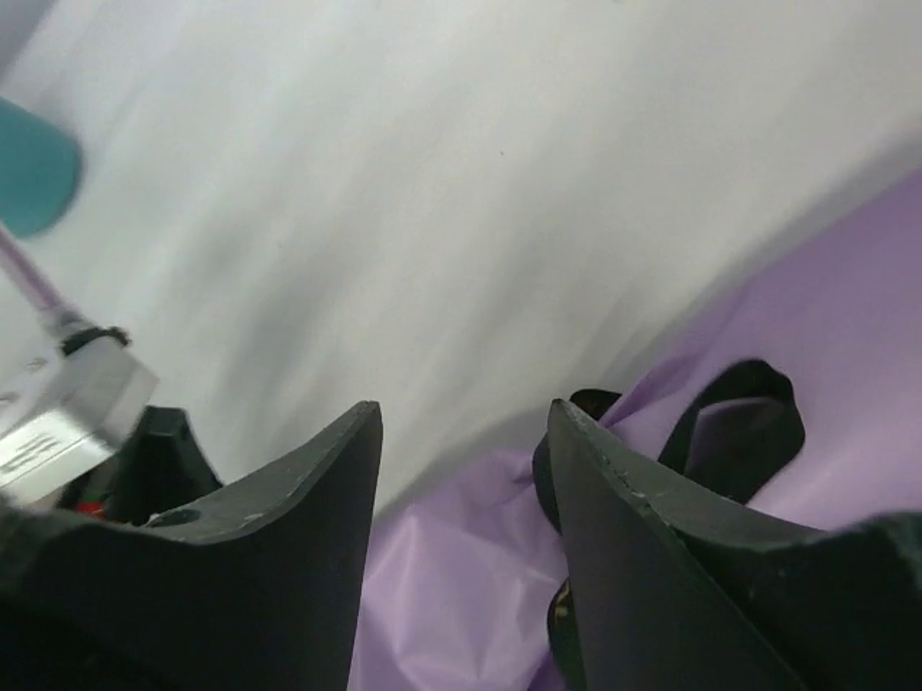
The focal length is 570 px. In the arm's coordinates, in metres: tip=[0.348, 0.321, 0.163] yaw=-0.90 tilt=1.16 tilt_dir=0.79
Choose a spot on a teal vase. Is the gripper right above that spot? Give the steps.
Teal vase: pixel (39, 159)
Going straight down, the gripper lands at: (549, 453)
Error right in the picture ≈ -0.348 m
Error up in the picture ≈ 0.214 m
Picture right, in the arm's axes = (cos(yaw), sin(yaw)) = (cos(-0.90), sin(-0.90)) = (0.622, -0.783)
Picture up, in the arm's axes = (-sin(yaw), cos(yaw)) = (0.783, 0.622)
Move = error right × picture right + error up × picture up = -0.348 × (0.622, -0.783) + 0.214 × (0.783, 0.622) = (-0.049, 0.406) m
New position = tip + move = (0.348, 0.321) + (-0.049, 0.406) = (0.299, 0.727) m
Length of the move = √((-0.049)² + 0.406²) = 0.409 m
Lined up (within 0.02 m)? 0.409 ≥ 0.02, so no
